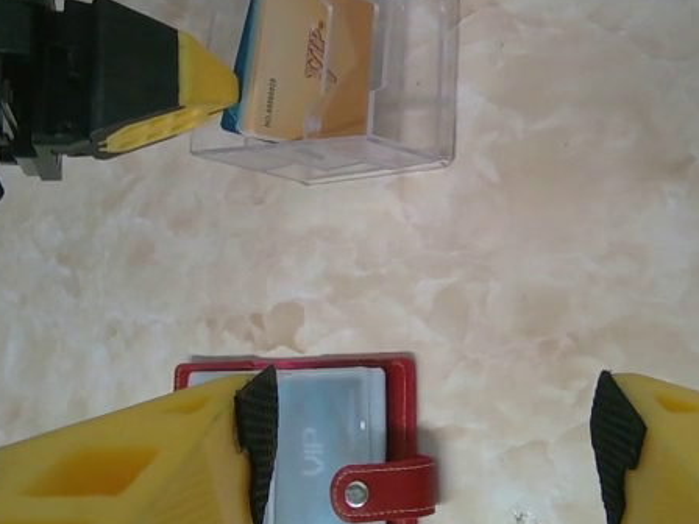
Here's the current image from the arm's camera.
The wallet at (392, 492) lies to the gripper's left.
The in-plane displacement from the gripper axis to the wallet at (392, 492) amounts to 0.015 m to the left and 0.152 m down.
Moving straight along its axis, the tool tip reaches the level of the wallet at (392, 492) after 0.098 m.
